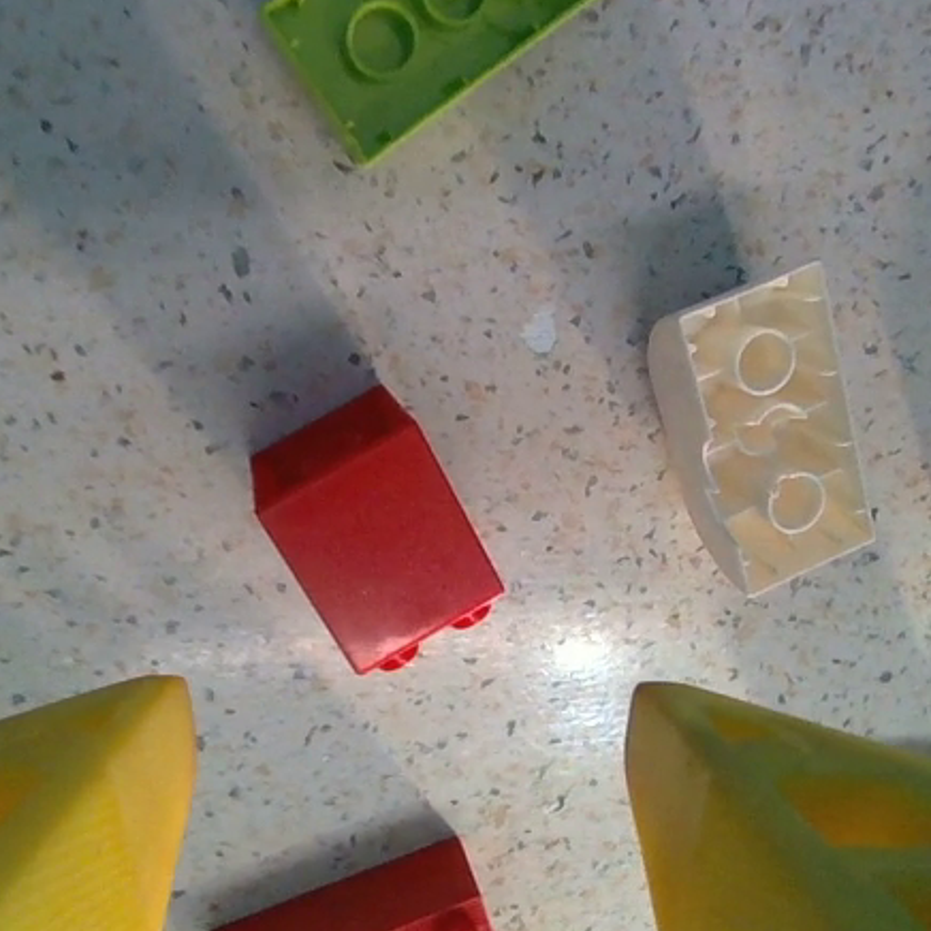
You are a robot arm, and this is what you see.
Suppose the image is rotated 180 degrees. Which of the lime green lego located at (451, 5) or the long white lego located at (765, 428) would end up nearer the top edge?
the long white lego
Suppose the camera faces due south. Is the long white lego located at (765, 428) on the west or east side of the small red lego located at (379, 528)?
west
Which is nearer the left edge of the frame, the long white lego located at (765, 428) or the small red lego located at (379, 528)?
the small red lego
